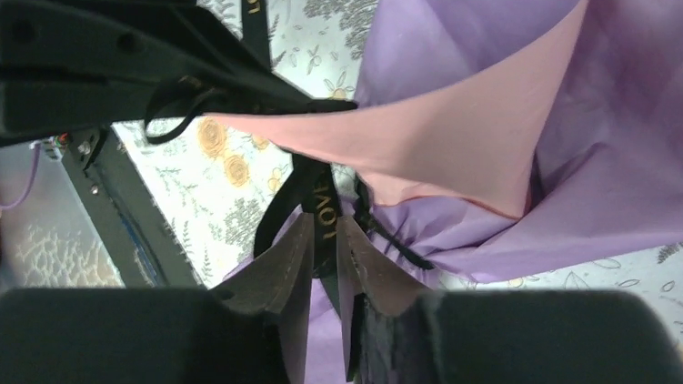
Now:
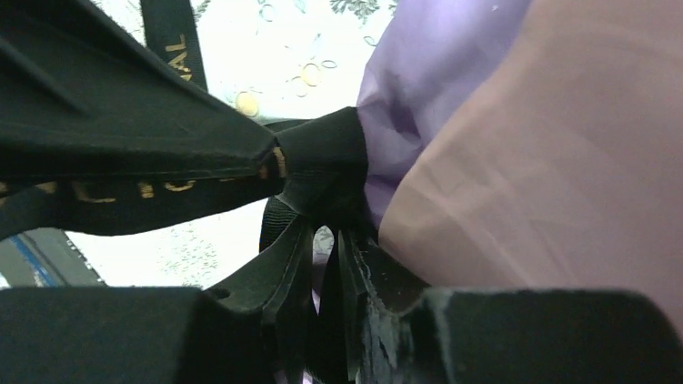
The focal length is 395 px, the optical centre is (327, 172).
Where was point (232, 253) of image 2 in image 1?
hidden
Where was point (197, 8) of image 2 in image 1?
[276, 59]
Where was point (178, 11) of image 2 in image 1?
[264, 61]
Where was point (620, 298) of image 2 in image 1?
on the gripper
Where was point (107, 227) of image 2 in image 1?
moved
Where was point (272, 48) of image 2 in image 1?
[317, 81]
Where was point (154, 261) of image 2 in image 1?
[224, 233]
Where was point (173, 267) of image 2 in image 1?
[237, 236]
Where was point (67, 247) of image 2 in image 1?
[163, 227]
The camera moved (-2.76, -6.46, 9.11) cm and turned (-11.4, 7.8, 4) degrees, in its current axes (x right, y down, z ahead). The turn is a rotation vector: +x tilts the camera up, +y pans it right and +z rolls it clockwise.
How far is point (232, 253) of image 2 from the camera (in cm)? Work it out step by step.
Match in image 1: hidden, so can't triangulate
Estimated depth ≈ 22.1 cm
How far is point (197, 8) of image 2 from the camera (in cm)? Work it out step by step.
Match in image 1: (276, 59)
Lens distortion: small
Corrected for the turn = (276, 59) rotated by (11.4, -7.8, -4) degrees = (201, -31)
Disparity in y = -31 − 8 = -39 px
Pixels from centre = -31 − 172 = -203 px
Depth = (focal length × move down − pixels from centre × move ahead) / disparity = (395 × (-6.46) − (-203) × 9.11) / (-39) = (-2551.7 − (-1849.33)) / (-39) = -702.37 / (-39) = 18.0 cm
